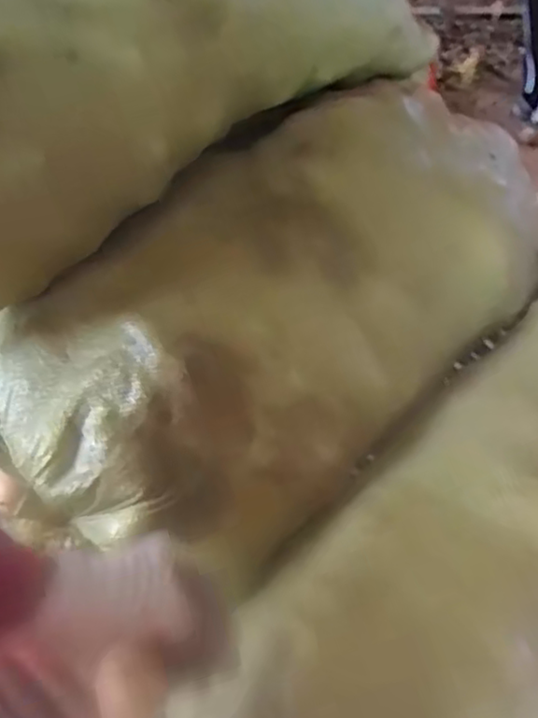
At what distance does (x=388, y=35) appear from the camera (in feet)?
2.619

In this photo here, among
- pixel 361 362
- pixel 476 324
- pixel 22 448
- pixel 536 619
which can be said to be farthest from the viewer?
pixel 476 324

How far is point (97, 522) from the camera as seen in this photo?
567 mm

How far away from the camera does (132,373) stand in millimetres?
603

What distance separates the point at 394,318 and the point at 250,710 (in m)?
0.400

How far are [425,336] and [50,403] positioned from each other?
0.392 meters

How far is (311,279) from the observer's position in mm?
686

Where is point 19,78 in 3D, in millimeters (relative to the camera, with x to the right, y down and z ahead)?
(-202, -226, 535)

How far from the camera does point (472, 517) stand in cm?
60.5

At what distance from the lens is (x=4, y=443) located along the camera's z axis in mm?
638

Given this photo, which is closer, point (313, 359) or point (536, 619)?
point (536, 619)

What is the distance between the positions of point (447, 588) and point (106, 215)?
465 millimetres

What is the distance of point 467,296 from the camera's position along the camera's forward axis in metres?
0.753

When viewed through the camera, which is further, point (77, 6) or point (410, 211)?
point (410, 211)

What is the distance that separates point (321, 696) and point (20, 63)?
0.548m

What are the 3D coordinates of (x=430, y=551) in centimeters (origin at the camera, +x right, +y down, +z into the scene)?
(14.0, 16.8, 59.2)

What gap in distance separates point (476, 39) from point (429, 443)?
235.8cm

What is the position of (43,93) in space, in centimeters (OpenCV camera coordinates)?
(-18.8, -22.1, 55.3)

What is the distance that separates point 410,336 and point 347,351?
0.264 feet

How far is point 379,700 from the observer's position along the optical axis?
50.5 centimetres

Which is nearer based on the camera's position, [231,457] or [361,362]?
[231,457]

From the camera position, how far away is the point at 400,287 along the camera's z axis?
2.376ft

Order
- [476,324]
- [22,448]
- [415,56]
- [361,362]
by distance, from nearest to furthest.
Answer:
1. [22,448]
2. [361,362]
3. [476,324]
4. [415,56]
